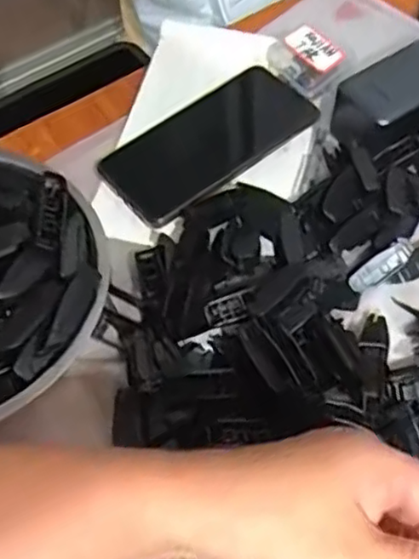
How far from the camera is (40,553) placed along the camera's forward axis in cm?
25.3

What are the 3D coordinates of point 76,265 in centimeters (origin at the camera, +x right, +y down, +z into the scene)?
(-8.1, -0.8, 39.7)

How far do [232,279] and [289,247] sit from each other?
44 mm

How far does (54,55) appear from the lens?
1290mm

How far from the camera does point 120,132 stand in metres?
0.515

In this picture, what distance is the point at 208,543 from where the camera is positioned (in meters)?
0.236

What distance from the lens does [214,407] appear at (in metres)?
0.356

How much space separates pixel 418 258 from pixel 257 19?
28.5 centimetres

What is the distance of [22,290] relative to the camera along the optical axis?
1.233 feet

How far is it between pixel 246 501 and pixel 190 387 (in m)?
0.130

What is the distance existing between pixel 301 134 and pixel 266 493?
1.100 ft

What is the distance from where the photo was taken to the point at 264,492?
0.238m

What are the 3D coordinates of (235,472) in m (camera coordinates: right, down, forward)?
(0.010, 0.073, 0.245)

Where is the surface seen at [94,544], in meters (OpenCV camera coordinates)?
(-0.044, 0.102, 0.248)

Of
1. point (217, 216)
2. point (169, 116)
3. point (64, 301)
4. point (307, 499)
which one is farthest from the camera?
point (169, 116)

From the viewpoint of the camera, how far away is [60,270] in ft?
1.295

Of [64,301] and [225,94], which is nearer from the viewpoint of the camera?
[64,301]

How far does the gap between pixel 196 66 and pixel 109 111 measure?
81 millimetres

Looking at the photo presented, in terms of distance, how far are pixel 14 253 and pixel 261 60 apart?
275mm

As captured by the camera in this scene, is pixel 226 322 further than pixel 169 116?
No

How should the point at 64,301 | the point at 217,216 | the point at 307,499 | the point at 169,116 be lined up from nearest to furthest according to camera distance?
the point at 307,499
the point at 64,301
the point at 217,216
the point at 169,116

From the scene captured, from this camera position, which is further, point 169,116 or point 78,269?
point 169,116

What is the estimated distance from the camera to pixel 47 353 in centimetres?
36.8
